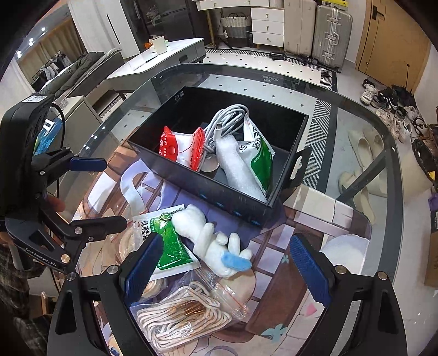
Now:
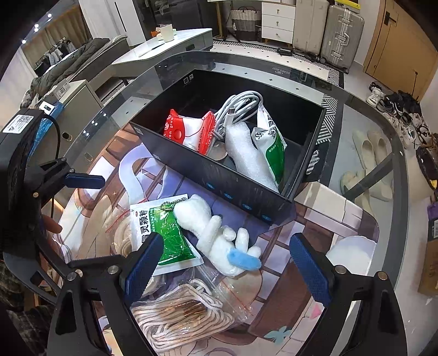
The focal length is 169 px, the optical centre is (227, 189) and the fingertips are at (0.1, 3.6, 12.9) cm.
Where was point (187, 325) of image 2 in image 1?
[187, 324]
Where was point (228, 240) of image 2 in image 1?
[221, 244]
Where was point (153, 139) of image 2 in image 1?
[149, 156]
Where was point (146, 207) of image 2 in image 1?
[147, 218]
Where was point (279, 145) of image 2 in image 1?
[266, 153]
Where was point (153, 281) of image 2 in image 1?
[155, 284]
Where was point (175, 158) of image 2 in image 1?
[171, 172]
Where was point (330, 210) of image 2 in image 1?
[319, 212]
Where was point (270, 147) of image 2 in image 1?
[254, 158]
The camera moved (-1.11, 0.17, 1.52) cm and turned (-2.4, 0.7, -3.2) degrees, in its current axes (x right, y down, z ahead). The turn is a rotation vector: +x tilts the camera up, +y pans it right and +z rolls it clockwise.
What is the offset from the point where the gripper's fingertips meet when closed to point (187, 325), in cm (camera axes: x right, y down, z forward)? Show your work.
Match in image 1: (187, 324)
Lens distortion: large, but it has little effect on this depth
Corrected for the turn = (187, 324) rotated by (2.4, -0.7, 3.2) degrees = (179, 311)
Shift in y = 311 − 325 = -14 px
Pixels from centre = 311 − 189 = 122 px
Depth = (focal length × move down − pixels from centre × move ahead) / shift = (169 × 0.17 − 122 × 1.52) / (-14) = (28.73 − 185.44) / (-14) = -156.71 / (-14) = 11.2 cm
Right of the camera ≈ -3.6 cm
Down from the camera ≈ 12.2 cm
From the fingertips = (right, down, depth) − fingertips = (-3.6, 12.2, 11.2) − (0.1, 3.6, 12.9) = (-3.7, 8.6, -1.7) cm
Is that point where the fingertips would close? no
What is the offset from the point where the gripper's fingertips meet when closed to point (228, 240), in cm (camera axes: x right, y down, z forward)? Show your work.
Match in image 1: (221, 244)
Lens distortion: small
Corrected for the turn = (221, 244) rotated by (2.4, -0.7, 3.2) degrees = (216, 236)
Shift in x = 216 − 228 = -12 px
Pixels from centre = 216 − 227 = -11 px
Depth = (focal length × move right − pixels from centre × move ahead) / shift = (169 × (-1.11) − (-11) × 1.52) / (-12) = (-187.59 − (-16.72)) / (-12) = -170.87 / (-12) = 14.2 cm
Right of the camera = (x − centre x) × depth / focal length = (228 − 227) × 14.2 / 169 = 0.1 cm
Down from the camera = (y − centre y) × depth / focal length = (240 − 189) × 14.2 / 169 = 4.3 cm
From the fingertips = (right, down, depth) − fingertips = (0.1, 4.3, 14.2) − (0.1, 3.6, 12.9) = (0.0, 0.7, 1.3) cm
Is that point where the fingertips would close? maybe
